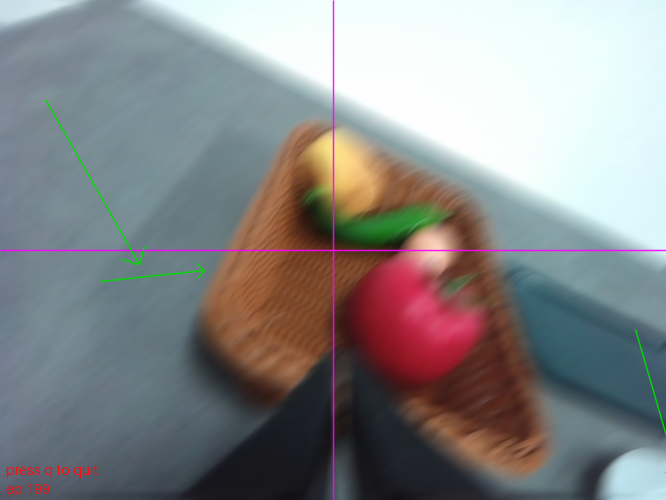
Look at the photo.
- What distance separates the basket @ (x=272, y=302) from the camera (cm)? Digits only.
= 31.5
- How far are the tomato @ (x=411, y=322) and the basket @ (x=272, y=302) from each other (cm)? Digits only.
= 9.9
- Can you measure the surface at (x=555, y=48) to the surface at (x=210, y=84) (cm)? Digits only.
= 48.2
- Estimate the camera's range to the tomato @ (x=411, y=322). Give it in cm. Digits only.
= 26.5
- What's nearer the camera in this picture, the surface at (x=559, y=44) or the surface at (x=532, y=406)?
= surface at (x=532, y=406)
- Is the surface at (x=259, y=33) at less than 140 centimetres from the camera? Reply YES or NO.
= YES.
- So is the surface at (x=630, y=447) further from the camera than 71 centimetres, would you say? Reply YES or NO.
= NO.
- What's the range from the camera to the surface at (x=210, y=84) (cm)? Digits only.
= 55.6
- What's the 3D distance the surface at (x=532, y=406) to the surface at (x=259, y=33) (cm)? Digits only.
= 60.5
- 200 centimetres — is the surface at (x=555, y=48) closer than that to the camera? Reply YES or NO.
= YES.
